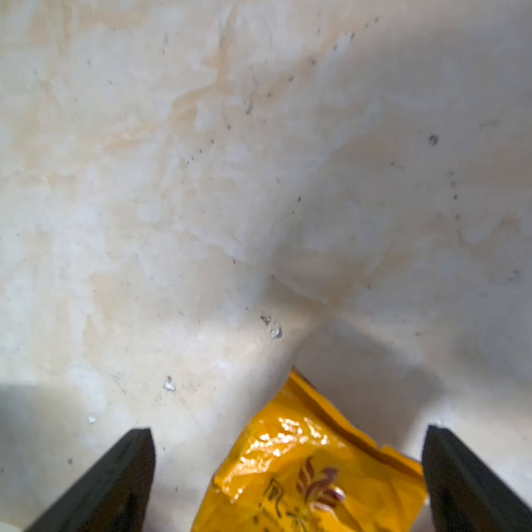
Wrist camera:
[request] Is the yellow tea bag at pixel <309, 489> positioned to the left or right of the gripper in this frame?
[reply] Right.
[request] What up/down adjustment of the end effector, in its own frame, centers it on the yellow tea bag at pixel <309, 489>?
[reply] Down: 1.6 centimetres.
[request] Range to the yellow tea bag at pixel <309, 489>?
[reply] 10.2 centimetres.
